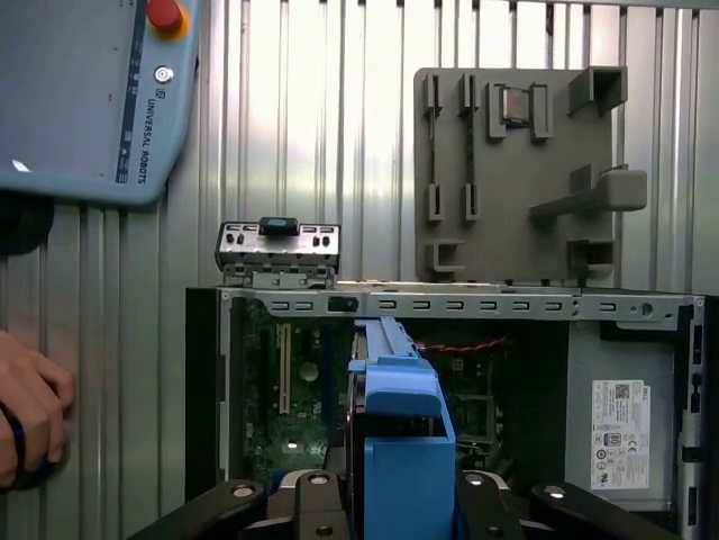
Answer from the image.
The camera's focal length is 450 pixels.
I want to know how far the panel at (511,169) is from the camera. Report lengths in millimeters. Use a full sentence. Measured from the camera, the panel at (511,169) is 455mm away.
What is the depth value of the point at (53,503)? Report lengths in millimeters. Use a full sentence. The point at (53,503) sits 451mm from the camera.
how far is it the panel at (511,169) to the point at (429,260)
Report lengths in millimeters. Use a full sentence. In the real scene, the panel at (511,169) and the point at (429,260) are separated by 129mm, point to point.
Length of the straight line joining the point at (677,241) and the point at (635,252)? Report lengths in millimeters. Use a full sentence. The distance from the point at (677,241) to the point at (635,252) is 50mm.
